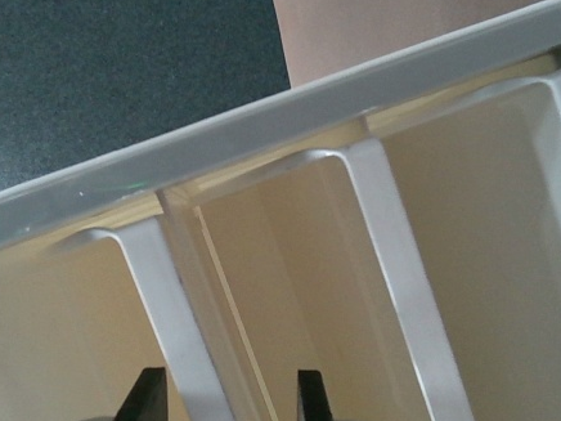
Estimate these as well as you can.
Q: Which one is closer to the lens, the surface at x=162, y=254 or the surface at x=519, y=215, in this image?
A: the surface at x=162, y=254
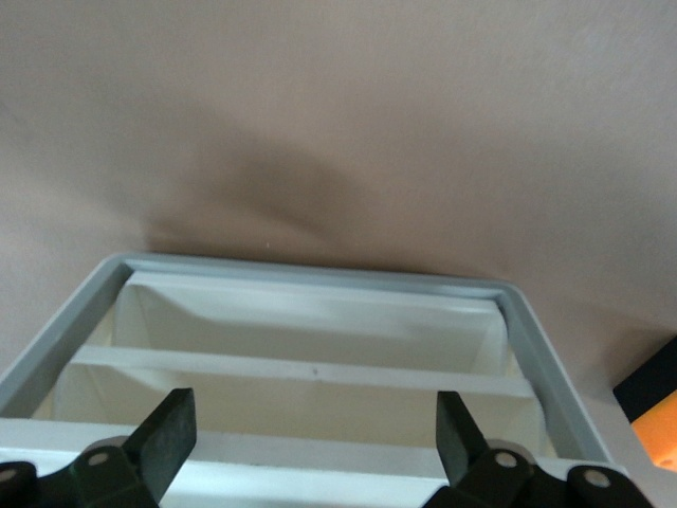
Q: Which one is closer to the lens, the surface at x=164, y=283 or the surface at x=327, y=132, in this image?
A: the surface at x=327, y=132
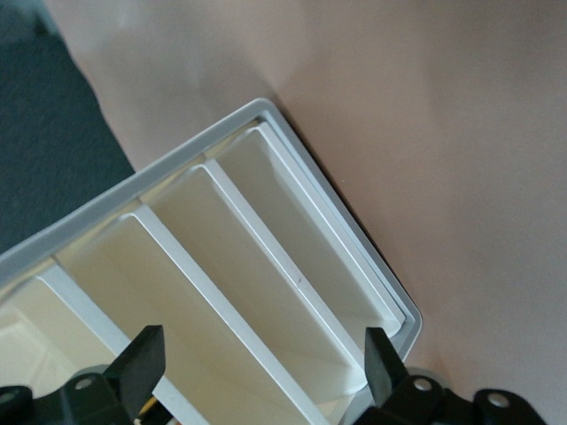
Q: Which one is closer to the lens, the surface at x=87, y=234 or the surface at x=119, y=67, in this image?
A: the surface at x=87, y=234
